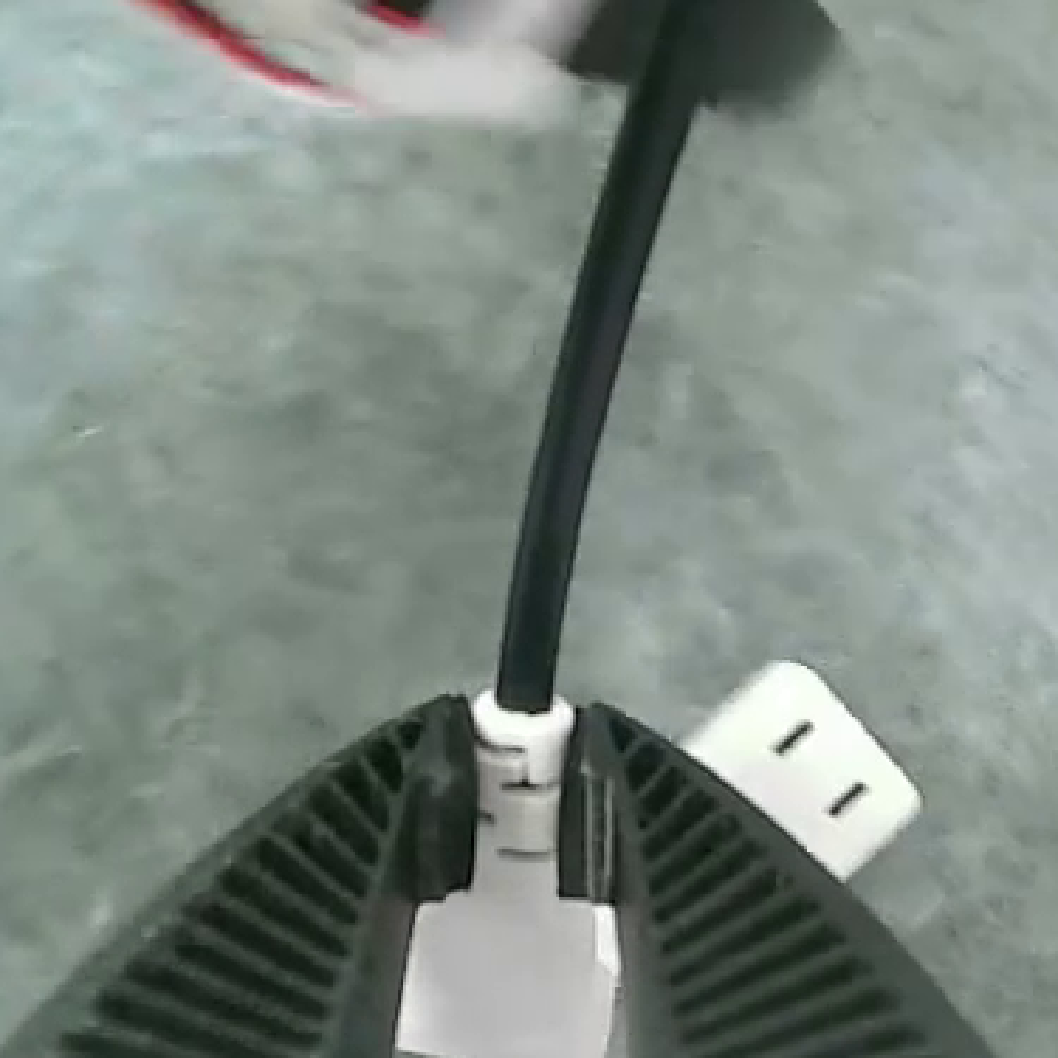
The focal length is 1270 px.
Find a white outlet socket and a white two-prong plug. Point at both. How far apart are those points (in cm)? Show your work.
White outlet socket: pixel (805, 763), depth ~ 19.1 cm
White two-prong plug: pixel (503, 943), depth ~ 14.1 cm
Gap across the image ~ 4.3 cm
Depth gap = 19.1 - 14.1 = 5.0 cm
Distance = sqrt(gap across the image**2 + depth gap**2) = sqrt(4.3**2 + 5.0**2) = 6.6 cm
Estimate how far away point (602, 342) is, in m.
0.122
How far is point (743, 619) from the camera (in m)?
0.219
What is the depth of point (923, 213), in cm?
24.0
